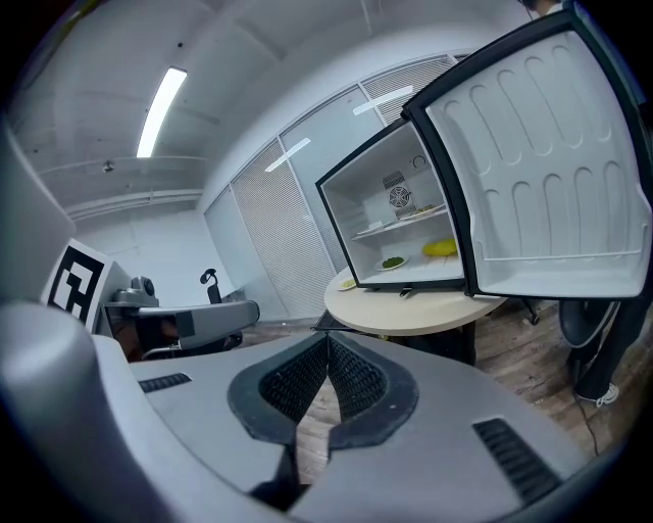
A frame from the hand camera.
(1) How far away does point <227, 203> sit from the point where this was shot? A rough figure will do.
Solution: 2.2 m or so.
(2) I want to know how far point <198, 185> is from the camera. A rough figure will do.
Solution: I'd estimate 2.5 m.
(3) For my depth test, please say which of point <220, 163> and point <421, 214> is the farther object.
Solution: Point <220, 163> is farther.
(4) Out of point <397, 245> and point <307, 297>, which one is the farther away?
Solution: Point <307, 297> sits farther back.
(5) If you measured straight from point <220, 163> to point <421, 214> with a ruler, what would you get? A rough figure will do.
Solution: ~3.0 m
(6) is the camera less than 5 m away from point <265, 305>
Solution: Yes
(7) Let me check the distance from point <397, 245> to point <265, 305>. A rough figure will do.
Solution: I get 2.5 m.
